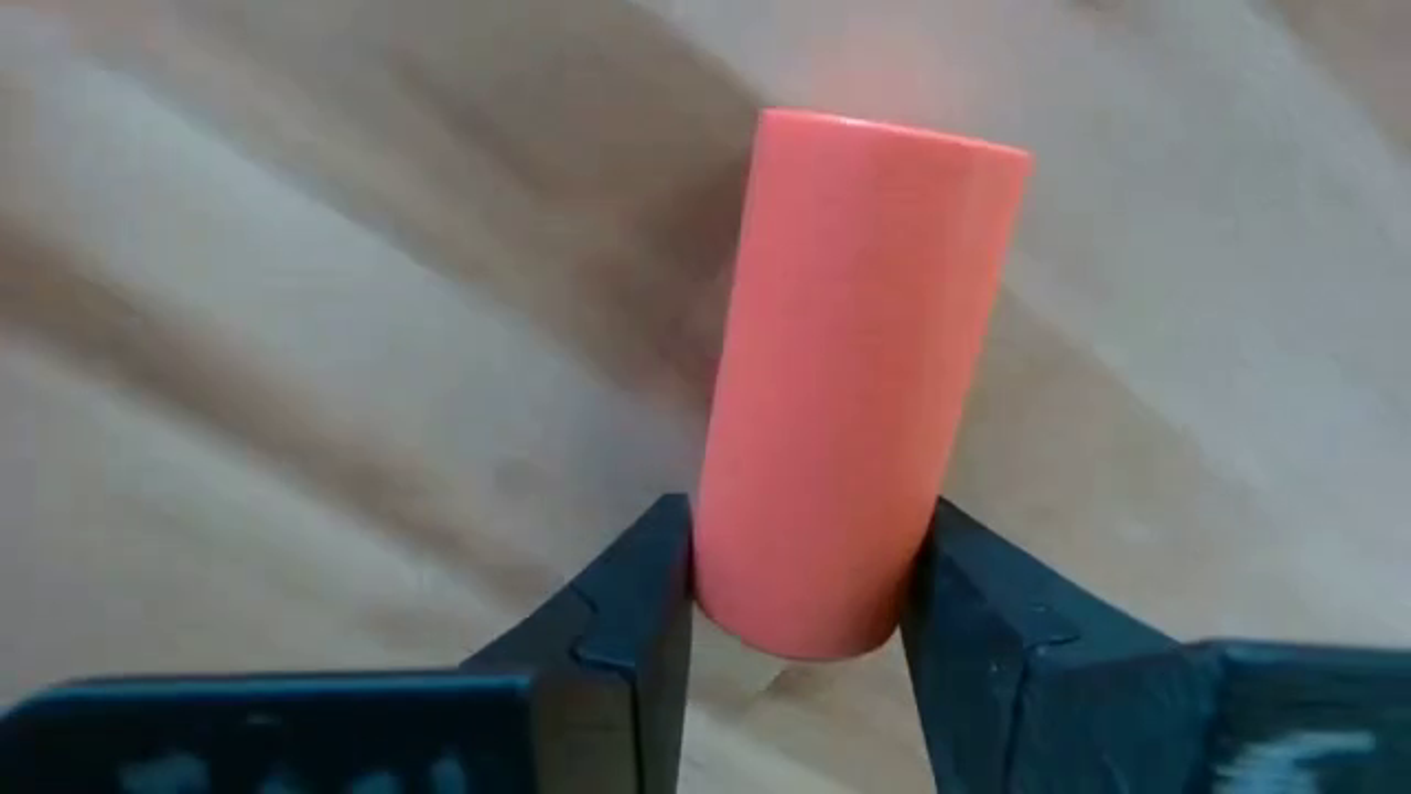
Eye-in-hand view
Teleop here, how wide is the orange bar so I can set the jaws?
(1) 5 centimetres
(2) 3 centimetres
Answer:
(2) 3 centimetres
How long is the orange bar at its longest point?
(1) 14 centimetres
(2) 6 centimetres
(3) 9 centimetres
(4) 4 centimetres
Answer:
(2) 6 centimetres
